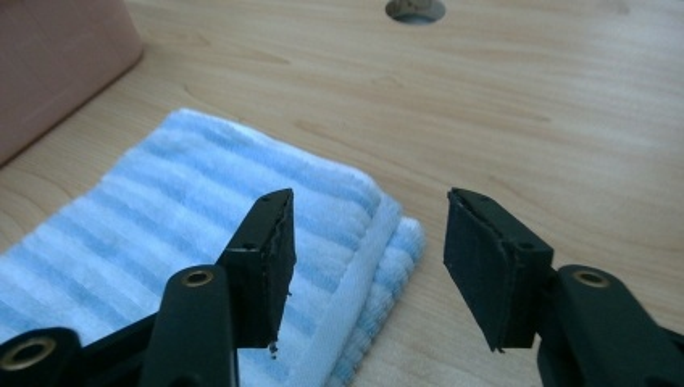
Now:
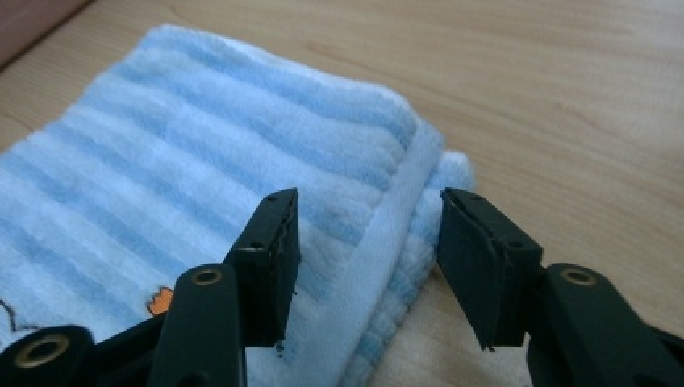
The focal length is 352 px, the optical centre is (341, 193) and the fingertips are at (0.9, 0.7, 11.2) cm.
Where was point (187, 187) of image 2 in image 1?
[203, 245]
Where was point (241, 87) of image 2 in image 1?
[246, 164]
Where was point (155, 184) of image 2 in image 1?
[178, 242]
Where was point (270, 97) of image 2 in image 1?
[268, 172]
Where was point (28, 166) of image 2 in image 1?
[76, 227]
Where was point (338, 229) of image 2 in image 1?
[320, 279]
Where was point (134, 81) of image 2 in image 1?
[160, 156]
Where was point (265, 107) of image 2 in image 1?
[264, 180]
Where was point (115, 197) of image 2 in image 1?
[146, 253]
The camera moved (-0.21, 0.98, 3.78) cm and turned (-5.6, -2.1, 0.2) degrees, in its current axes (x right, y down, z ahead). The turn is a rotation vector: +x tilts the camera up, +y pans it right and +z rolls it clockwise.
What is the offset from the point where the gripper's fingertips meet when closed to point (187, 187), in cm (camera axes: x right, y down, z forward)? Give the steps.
In image 1: (203, 245)
Lens distortion: small
Without the rotation = (203, 245) rotated by (5.6, 2.1, -0.2) degrees = (219, 210)
Disparity in x = 219 - 187 = 32 px
Pixels from centre = 219 - 341 = -122 px
Depth = (focal length × move right - pixels from centre × move ahead) / disparity = (352 × (-0.21) - (-122) × 3.78) / 32 = (-73.92 - (-461.16)) / 32 = 387.24 / 32 = 12.1 cm
Right of the camera = (x - centre x) × depth / focal length = (187 - 341) × 12.1 / 352 = -5.3 cm
Down from the camera = (y - centre y) × depth / focal length = (187 - 193) × 12.1 / 352 = -0.2 cm
Offset = (right, down, depth) - fingertips = (-5.3, -0.2, 12.1) - (0.9, 0.7, 11.2) = (-6.2, -0.9, 0.9) cm
If I closed now, would that point be between the fingertips? no
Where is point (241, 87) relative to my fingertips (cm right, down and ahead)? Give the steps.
In image 1: (246, 164)
Lens distortion: small
Without the rotation = (246, 164) rotated by (5.6, 2.1, -0.2) degrees = (258, 130)
Disparity in y = 130 - 87 = 43 px
Pixels from centre = 130 - 193 = -63 px
Depth = (focal length × move down - pixels from centre × move ahead) / disparity = (352 × 0.98 - (-63) × 3.78) / 43 = (344.96 - (-238.14)) / 43 = 583.1 / 43 = 13.6 cm
Right of the camera = (x - centre x) × depth / focal length = (241 - 341) × 13.6 / 352 = -3.9 cm
Down from the camera = (y - centre y) × depth / focal length = (87 - 193) × 13.6 / 352 = -4.1 cm
Offset = (right, down, depth) - fingertips = (-3.9, -4.1, 13.6) - (0.9, 0.7, 11.2) = (-4.8, -4.8, 2.4) cm
If I closed now, would that point be between the fingertips? no
